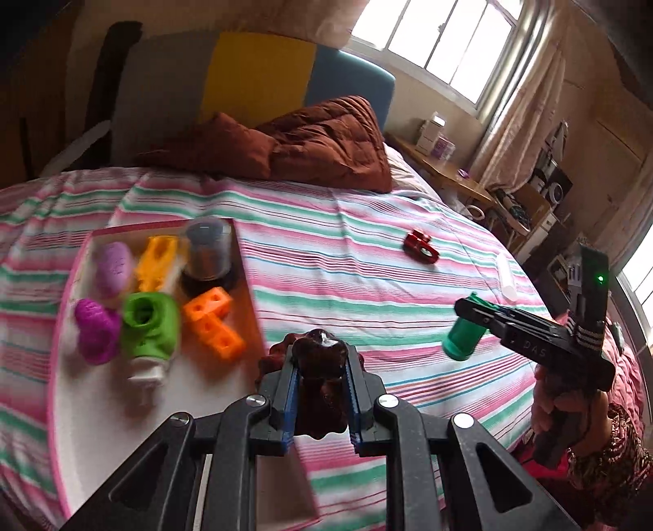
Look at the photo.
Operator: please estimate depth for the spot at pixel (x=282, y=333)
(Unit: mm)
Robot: about 229 millimetres
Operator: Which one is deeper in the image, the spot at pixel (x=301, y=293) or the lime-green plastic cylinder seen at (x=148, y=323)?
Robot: the spot at pixel (x=301, y=293)
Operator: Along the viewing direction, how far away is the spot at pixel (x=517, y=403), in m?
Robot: about 0.258 metres
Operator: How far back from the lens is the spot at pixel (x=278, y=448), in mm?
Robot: about 63 millimetres
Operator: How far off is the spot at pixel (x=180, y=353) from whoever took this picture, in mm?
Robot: about 181 millimetres
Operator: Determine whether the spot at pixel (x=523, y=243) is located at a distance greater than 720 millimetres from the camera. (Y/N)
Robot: Y
